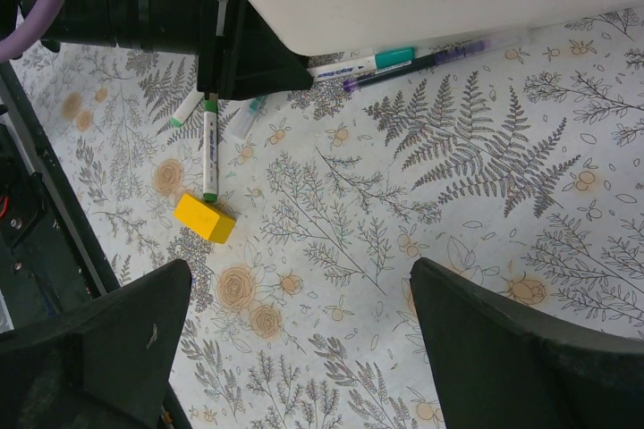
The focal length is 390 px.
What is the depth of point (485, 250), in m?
0.27
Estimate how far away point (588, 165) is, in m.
0.25
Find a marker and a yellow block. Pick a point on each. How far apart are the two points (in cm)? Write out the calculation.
Marker: at (389, 58), depth ≈ 31.8 cm
Yellow block: at (199, 216), depth ≈ 34.7 cm
Offset in the image plane ≈ 20.9 cm
Depth offset = 34.7 − 31.8 = 2.9 cm
Distance = √(offset in the image plane² + depth offset²) = √(20.9² + 2.9²) = 21.1 cm
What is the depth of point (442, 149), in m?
0.29
